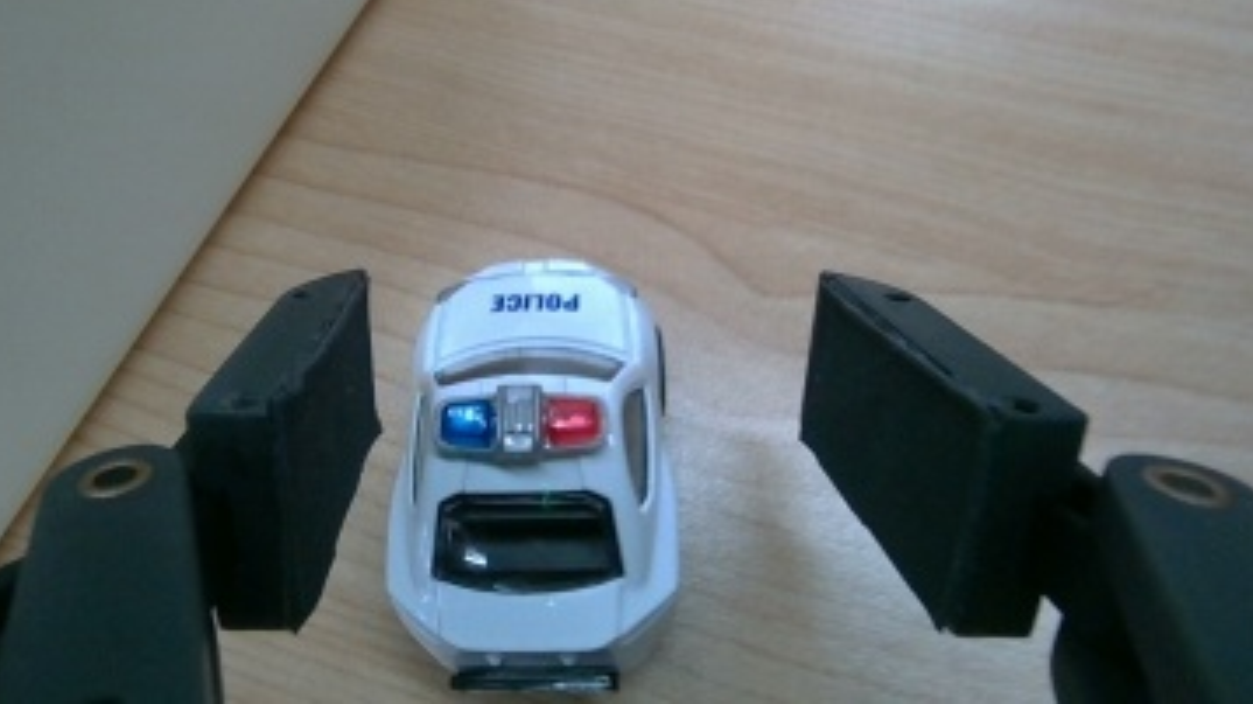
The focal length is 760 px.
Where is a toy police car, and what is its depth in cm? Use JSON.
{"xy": [533, 551], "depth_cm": 10.4}
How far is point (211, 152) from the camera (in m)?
0.150
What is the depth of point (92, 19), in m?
0.113
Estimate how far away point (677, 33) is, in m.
0.174
